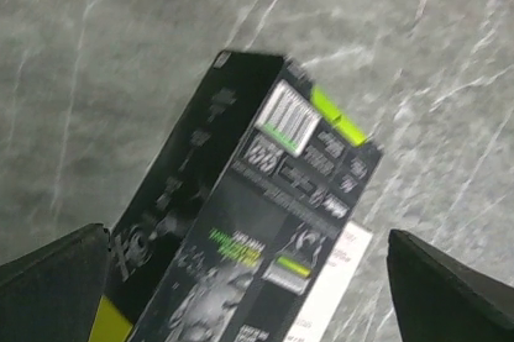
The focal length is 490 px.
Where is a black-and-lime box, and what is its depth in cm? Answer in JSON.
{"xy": [225, 236], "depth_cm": 22.1}
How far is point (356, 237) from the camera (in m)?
0.32
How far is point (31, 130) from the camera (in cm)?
20.9
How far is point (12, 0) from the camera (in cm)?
19.2
